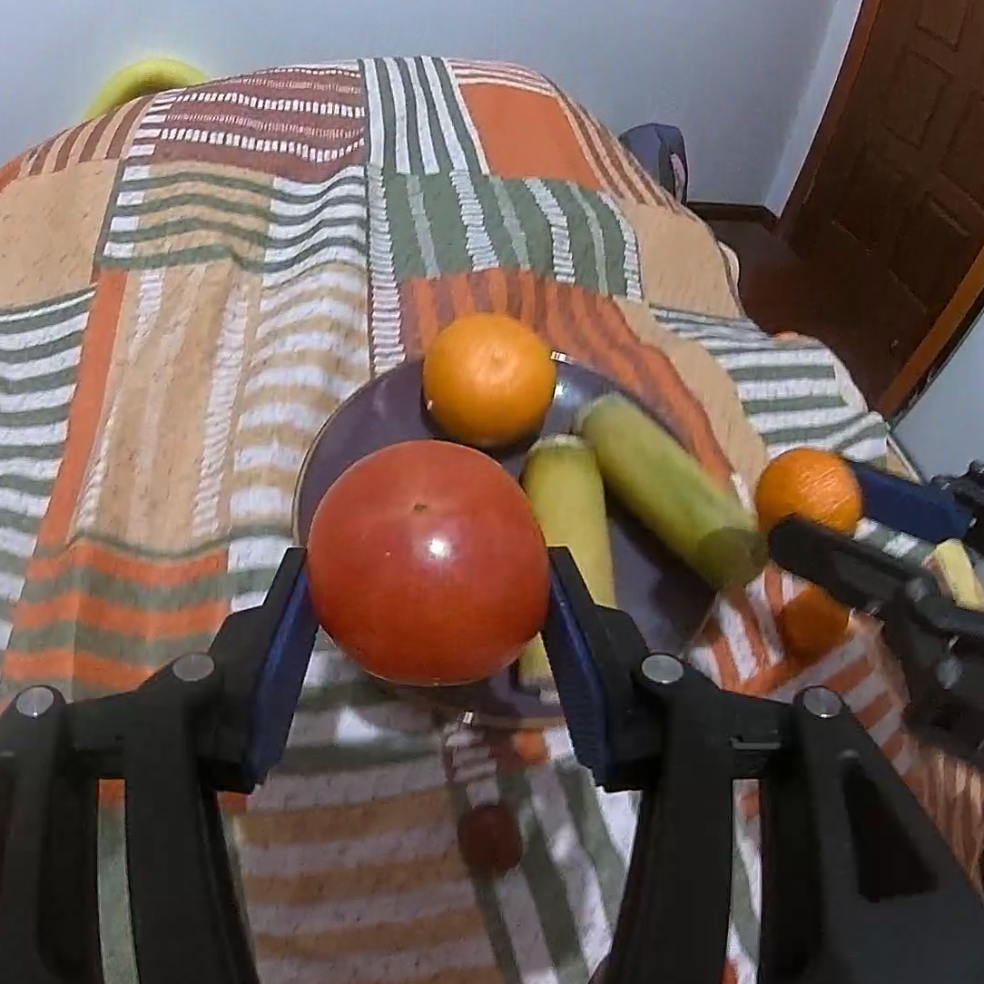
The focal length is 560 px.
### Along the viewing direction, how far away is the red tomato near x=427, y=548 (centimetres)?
around 9.2 centimetres

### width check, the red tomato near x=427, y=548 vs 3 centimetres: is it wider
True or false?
true

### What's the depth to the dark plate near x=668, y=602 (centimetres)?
around 21.6 centimetres

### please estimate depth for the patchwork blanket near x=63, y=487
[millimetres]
around 233 millimetres

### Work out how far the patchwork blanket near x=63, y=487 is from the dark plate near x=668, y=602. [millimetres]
around 289 millimetres

